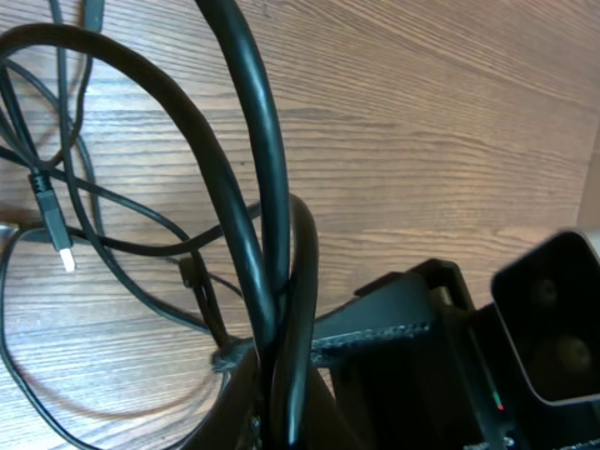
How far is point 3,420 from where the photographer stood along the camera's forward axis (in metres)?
0.29

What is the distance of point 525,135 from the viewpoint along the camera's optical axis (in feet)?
1.99

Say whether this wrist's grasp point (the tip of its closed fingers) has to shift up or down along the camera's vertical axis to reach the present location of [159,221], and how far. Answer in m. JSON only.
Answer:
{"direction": "up", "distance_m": 0.036}

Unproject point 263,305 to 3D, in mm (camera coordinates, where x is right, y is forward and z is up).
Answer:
(-7, 76, -15)

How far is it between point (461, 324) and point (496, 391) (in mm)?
25

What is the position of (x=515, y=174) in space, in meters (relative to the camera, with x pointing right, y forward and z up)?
(0.319, 0.613, 0.075)

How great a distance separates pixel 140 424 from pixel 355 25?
0.42m

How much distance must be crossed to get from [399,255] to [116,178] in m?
0.34

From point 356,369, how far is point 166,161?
227 millimetres

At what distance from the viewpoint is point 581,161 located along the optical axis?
72.6 centimetres

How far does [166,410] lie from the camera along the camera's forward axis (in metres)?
0.36

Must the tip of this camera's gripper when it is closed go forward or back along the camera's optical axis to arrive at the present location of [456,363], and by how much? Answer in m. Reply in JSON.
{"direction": "forward", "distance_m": 0.048}

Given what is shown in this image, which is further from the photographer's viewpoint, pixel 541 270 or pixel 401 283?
pixel 401 283

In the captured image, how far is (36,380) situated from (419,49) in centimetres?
48.0

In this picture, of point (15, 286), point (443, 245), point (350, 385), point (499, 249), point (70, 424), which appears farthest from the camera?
point (499, 249)

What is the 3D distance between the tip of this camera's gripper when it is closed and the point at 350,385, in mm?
91

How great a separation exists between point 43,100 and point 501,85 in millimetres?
538

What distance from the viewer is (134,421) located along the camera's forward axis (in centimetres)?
34.7

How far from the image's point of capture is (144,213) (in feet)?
1.04

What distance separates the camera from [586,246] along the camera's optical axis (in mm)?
108

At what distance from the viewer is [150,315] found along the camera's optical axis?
337mm

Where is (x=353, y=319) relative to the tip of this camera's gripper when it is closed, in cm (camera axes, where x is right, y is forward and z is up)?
(2.3, 4.4, 0.2)

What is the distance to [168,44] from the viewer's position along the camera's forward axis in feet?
1.00

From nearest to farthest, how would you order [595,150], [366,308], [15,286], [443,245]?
[366,308] → [15,286] → [443,245] → [595,150]

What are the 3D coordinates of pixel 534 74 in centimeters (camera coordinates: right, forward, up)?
(33.5, 59.1, 21.6)

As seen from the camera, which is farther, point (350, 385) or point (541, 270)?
point (350, 385)

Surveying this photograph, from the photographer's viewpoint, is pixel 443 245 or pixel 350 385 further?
pixel 443 245
